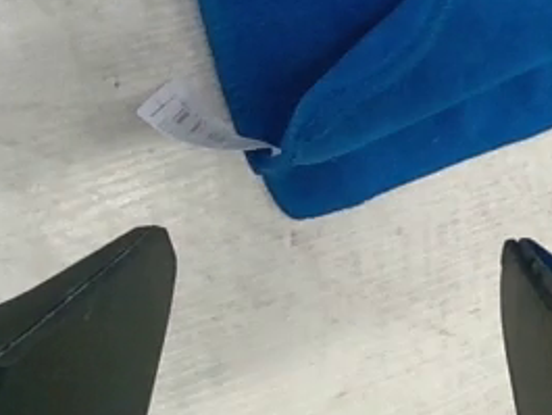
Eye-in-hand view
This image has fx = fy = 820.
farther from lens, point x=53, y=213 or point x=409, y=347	point x=409, y=347
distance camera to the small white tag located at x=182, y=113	0.234 m
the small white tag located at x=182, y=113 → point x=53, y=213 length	0.044 m
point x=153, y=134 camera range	0.233 m
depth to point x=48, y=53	0.218 m
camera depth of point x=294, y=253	0.261 m
